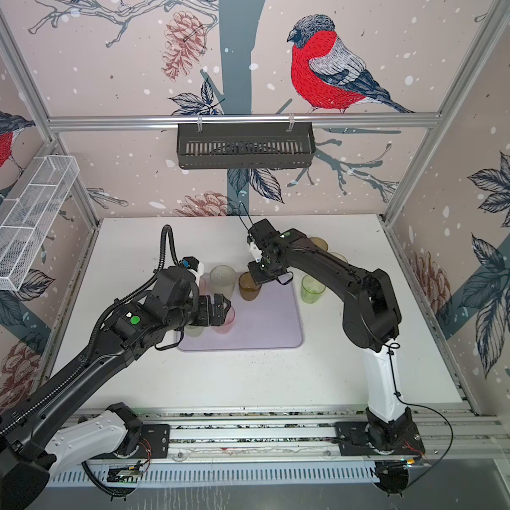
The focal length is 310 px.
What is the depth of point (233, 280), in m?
0.93
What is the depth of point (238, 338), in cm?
91.3
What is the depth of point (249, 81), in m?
0.89
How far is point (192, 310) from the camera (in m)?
0.63
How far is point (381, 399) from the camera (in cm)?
62.6
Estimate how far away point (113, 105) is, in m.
0.91
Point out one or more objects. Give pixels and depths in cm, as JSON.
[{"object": "aluminium frame top rail", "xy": [53, 118], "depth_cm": 93.7}, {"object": "black hanging wire basket", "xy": [198, 148], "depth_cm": 94.7}, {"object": "white wire mesh shelf", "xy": [3, 263], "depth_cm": 71.0}]
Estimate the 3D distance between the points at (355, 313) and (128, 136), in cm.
85.9
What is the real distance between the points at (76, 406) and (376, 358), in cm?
51.5
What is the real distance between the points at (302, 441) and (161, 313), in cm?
51.2
